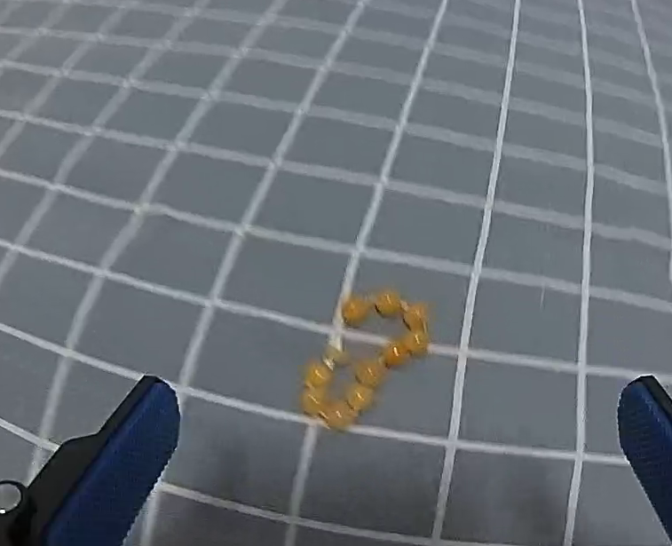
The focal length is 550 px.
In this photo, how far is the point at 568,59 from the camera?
30.3cm

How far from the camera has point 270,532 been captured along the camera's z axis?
0.173 meters

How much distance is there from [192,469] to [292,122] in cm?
16.7

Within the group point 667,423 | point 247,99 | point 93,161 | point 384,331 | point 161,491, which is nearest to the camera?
point 667,423

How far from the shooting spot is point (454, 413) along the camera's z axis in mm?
195

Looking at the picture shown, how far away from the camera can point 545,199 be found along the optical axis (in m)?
0.244

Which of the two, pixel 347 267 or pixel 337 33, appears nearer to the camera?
pixel 347 267

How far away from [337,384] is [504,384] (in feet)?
0.208

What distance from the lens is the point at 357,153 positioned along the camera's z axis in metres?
0.253

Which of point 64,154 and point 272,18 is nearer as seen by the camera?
point 64,154

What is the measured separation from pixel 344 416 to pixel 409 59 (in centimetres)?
20.2

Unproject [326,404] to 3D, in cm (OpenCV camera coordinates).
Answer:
(-0.4, 4.7, 19.3)

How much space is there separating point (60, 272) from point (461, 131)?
201 millimetres

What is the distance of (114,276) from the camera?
0.707 ft

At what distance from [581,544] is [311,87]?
247mm

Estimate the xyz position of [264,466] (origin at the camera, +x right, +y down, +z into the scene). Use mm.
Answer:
(-26, 68, 184)

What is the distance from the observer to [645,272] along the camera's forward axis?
22.4cm

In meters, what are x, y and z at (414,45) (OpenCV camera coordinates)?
(0.044, -0.133, 0.298)

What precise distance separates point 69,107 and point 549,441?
11.11 inches

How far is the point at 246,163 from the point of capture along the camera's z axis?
24.8cm

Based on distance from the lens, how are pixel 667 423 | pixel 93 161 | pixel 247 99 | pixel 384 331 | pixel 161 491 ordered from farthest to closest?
pixel 247 99 → pixel 93 161 → pixel 384 331 → pixel 161 491 → pixel 667 423

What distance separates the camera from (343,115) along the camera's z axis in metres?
0.265

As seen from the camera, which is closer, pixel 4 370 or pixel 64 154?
pixel 4 370
